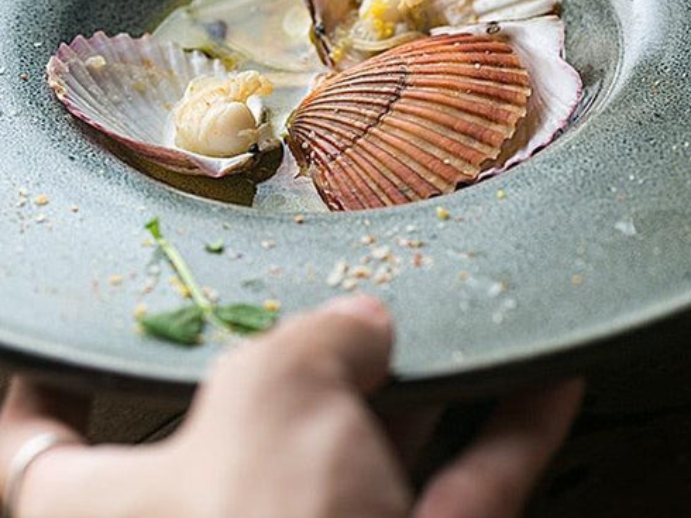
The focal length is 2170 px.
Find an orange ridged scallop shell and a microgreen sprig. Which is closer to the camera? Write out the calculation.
Orange ridged scallop shell: at (409, 122), depth: about 45.9 cm
Microgreen sprig: at (200, 305), depth: about 38.7 cm
Depths: 38.7 < 45.9
Closer to the camera: microgreen sprig
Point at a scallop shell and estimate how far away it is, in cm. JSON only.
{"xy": [450, 0], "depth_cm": 50.5}
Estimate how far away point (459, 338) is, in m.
0.377
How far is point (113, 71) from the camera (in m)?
0.465
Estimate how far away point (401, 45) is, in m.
0.486
